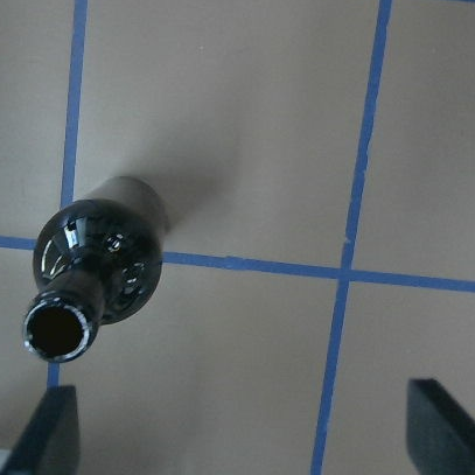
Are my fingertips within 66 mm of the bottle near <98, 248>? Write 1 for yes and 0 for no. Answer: 0
